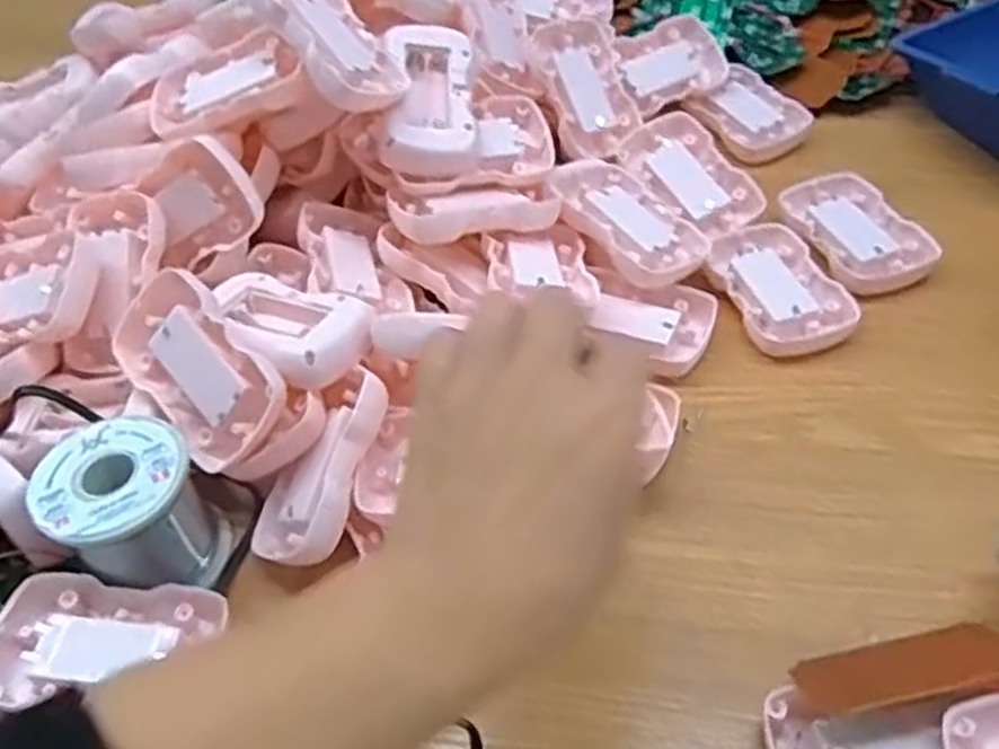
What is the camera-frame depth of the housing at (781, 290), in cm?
47.4
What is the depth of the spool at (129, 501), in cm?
38.1
